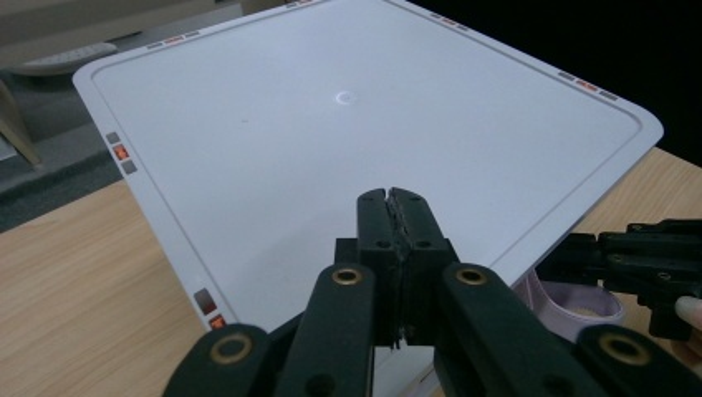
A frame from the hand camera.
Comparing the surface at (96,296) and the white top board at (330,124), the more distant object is the surface at (96,296).
